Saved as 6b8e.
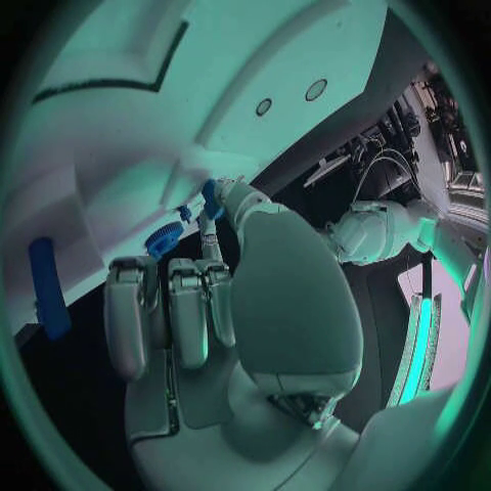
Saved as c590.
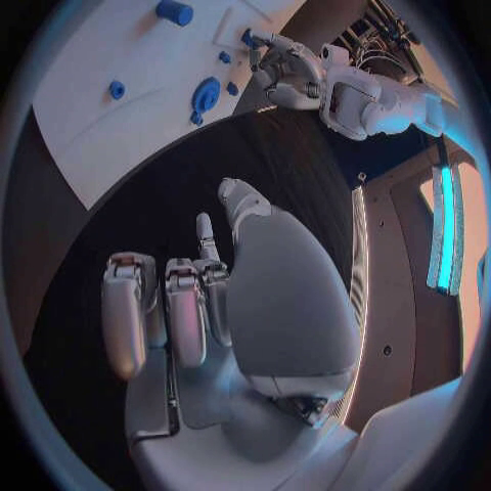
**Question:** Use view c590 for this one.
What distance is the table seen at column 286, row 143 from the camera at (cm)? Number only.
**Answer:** 101.5

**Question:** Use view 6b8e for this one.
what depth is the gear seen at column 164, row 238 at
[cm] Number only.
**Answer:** 16.8

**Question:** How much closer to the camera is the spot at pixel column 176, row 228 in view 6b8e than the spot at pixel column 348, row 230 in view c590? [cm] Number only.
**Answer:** 121.5

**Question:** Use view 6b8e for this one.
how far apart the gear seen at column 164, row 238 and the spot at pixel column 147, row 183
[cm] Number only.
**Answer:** 10.0

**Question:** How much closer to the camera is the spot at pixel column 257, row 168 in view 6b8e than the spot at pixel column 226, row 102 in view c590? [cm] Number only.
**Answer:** 8.0

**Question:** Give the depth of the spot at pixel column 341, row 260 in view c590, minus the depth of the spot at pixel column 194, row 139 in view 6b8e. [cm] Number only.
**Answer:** 108.2

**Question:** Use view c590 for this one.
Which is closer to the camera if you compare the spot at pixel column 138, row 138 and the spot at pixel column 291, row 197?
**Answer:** spot at pixel column 138, row 138

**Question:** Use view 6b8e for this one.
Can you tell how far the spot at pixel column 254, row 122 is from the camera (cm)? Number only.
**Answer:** 8.4

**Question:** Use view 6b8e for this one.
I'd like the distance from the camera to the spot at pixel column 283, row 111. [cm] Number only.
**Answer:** 8.6

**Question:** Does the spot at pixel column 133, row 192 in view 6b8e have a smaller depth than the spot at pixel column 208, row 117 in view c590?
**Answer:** Yes.

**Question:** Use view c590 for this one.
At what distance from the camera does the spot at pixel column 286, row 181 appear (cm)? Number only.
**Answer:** 90.5

